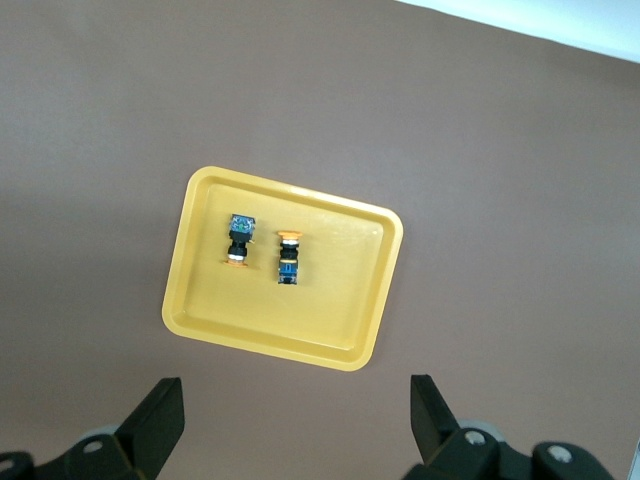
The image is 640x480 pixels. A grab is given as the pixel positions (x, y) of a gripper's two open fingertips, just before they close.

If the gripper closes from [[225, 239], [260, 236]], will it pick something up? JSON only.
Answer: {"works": true}

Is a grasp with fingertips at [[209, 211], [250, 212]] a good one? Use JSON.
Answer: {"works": false, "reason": "slips"}

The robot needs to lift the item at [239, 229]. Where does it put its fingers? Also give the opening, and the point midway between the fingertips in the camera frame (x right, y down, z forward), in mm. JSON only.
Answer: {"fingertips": [[224, 237], [259, 241]], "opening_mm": 54, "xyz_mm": [-124, -3, 601]}

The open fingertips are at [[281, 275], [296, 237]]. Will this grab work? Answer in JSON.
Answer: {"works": false, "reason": "too_narrow"}

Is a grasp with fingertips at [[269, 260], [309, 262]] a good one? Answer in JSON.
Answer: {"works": true}

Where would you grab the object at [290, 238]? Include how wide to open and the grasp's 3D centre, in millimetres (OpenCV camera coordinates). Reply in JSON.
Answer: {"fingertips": [[274, 256], [304, 256]], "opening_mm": 47, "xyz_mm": [-52, 23, 606]}

